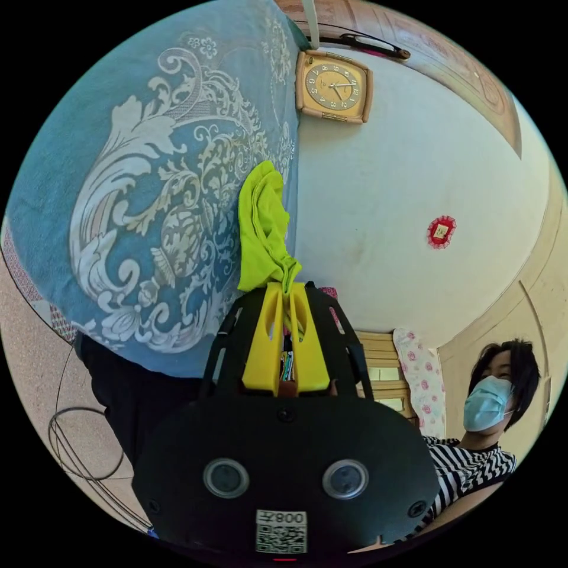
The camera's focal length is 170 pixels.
**Question:** Which is closer to where the photo was taken from, the point at (154, 234) or the point at (308, 206)?
**Answer:** The point at (154, 234)

**Question:** please estimate depth for the point at (326, 213)
Use inches.
**Answer:** Approx. 38.6 inches

**Question:** Compute the depth of the point at (372, 186) in camera coordinates. Use inches.
**Answer:** Approx. 31.3 inches

**Question:** Between the point at (144, 355) and the point at (415, 352), which is nearer the lens?
**Answer:** The point at (144, 355)

**Question:** i need the depth for the point at (152, 305)
Use inches.
**Answer:** Approx. 4.3 inches

